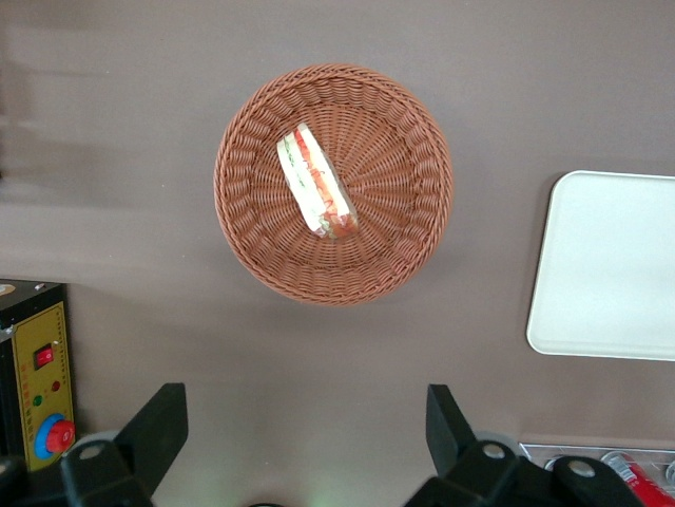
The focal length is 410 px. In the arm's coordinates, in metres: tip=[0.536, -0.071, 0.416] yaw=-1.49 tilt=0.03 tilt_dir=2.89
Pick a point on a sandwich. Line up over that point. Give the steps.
Sandwich: at (314, 183)
Going straight down, the gripper lands at: (333, 239)
Offset right in the image: about -0.018 m
Offset up in the image: about 0.076 m
Image right, in the arm's axes = (cos(yaw), sin(yaw)) = (cos(-1.49), sin(-1.49)) = (0.081, -0.997)
Image up, in the arm's axes = (-sin(yaw), cos(yaw)) = (0.997, 0.081)
Move = offset right * image right + offset up * image up = -0.018 * (0.081, -0.997) + 0.076 * (0.997, 0.081) = (0.074, 0.024) m
Target = tip + move = (0.536, -0.071) + (0.074, 0.024) = (0.610, -0.047) m
Distance to move = sqrt(0.074^2 + 0.024^2) = 0.078 m
Lined up already (within 0.02 m)? 0.078 >= 0.02, so no
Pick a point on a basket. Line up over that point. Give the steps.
Basket: at (401, 202)
Going straight down, the gripper lands at: (333, 239)
Offset right in the image: about 0.091 m
Offset up in the image: about 0.049 m
Image right, in the arm's axes = (cos(yaw), sin(yaw)) = (cos(-1.49), sin(-1.49)) = (0.081, -0.997)
Image up, in the arm's axes = (-sin(yaw), cos(yaw)) = (0.997, 0.081)
Move = offset right * image right + offset up * image up = 0.091 * (0.081, -0.997) + 0.049 * (0.997, 0.081) = (0.056, -0.087) m
Target = tip + move = (0.536, -0.071) + (0.056, -0.087) = (0.592, -0.158) m
Distance to move = sqrt(0.056^2 + (-0.087)^2) = 0.103 m
Lined up already (within 0.02 m)? 0.103 >= 0.02, so no
